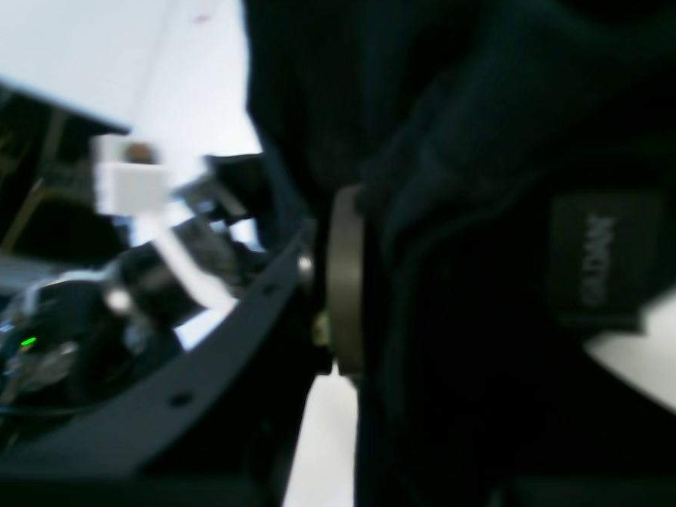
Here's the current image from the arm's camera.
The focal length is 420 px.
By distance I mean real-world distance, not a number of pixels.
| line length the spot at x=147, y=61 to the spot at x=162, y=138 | 230 mm |
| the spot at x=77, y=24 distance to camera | 781 mm |
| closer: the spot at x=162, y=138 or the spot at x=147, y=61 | The spot at x=162, y=138 |
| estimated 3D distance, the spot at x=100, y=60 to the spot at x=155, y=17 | 131 mm |
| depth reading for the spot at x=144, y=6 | 783 mm |
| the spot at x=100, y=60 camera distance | 821 mm |
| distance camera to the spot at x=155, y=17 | 796 mm |
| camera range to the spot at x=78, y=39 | 793 mm |
